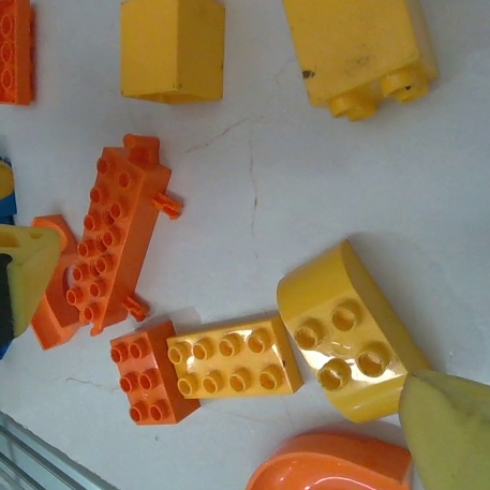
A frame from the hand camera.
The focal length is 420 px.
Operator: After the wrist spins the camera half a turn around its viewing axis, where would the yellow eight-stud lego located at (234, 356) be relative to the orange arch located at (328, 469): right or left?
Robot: right
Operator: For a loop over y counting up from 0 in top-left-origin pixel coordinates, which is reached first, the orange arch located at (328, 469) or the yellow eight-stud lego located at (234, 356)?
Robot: the yellow eight-stud lego
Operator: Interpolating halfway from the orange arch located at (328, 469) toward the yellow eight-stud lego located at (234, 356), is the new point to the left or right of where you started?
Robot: left
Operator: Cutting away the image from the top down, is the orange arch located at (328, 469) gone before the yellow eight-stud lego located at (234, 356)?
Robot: no
